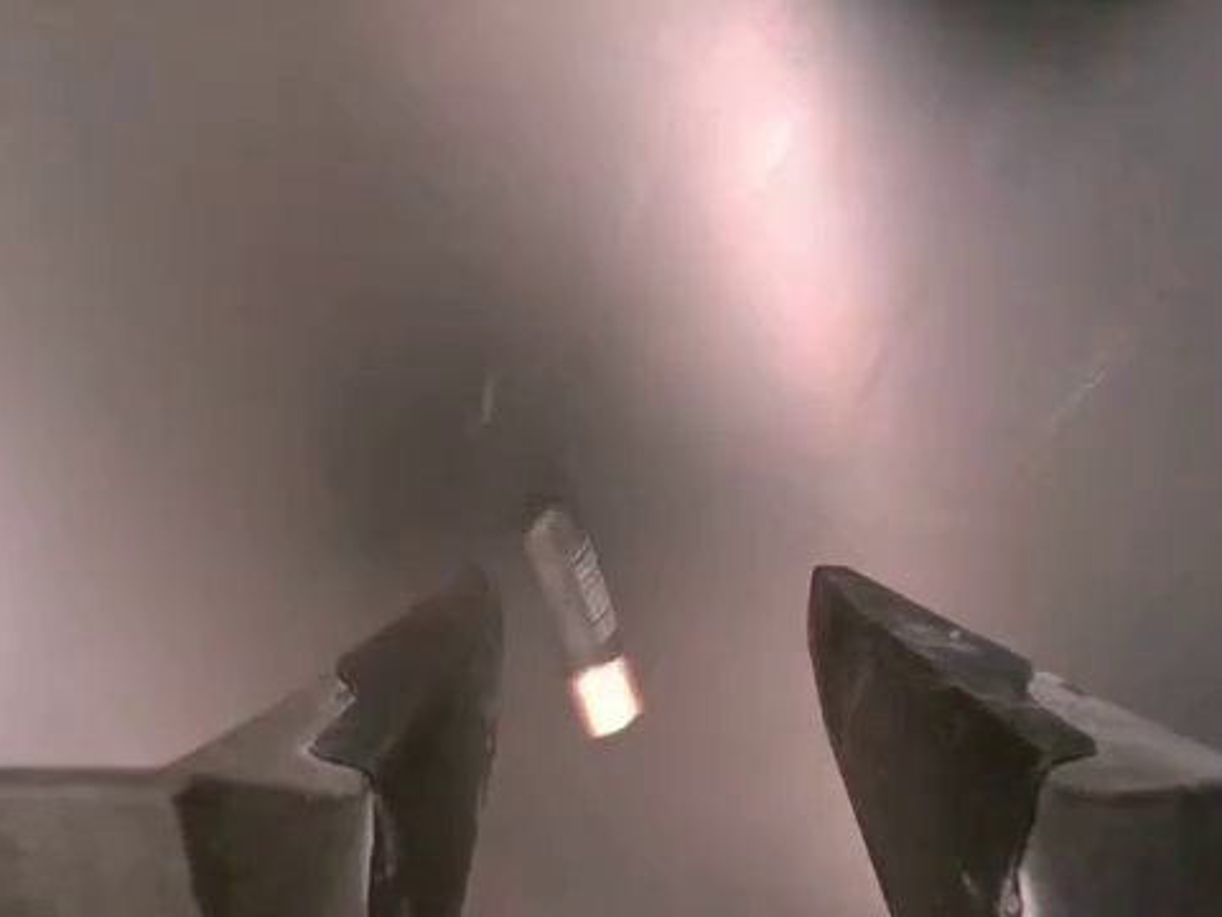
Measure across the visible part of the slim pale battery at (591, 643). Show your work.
Real size ≈ 4.6 cm
Opposite edges: (546, 506), (619, 729)
Size in the image = √((619 − 546)² + (729 − 506)²) = 235 px
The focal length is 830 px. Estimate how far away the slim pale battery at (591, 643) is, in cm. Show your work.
Distance from the camera = focal length × real size ÷ size in the image = 830 × 4.6 ÷ 235 = 16.2 cm
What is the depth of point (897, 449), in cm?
16.5
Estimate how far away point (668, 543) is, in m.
0.168
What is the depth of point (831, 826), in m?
0.178
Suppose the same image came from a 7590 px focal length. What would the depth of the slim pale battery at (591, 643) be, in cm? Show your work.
Distance from the camera = focal length × real size ÷ size in the image = 7590 × 4.6 ÷ 235 = 148.6 cm
